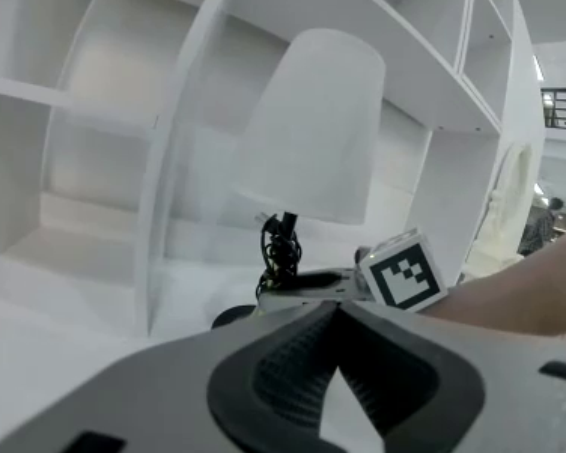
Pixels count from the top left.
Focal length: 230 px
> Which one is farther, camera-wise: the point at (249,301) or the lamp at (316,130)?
The point at (249,301)
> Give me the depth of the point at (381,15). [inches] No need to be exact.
9 inches
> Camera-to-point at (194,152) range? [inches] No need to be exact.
17 inches
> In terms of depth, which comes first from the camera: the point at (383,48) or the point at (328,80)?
The point at (328,80)
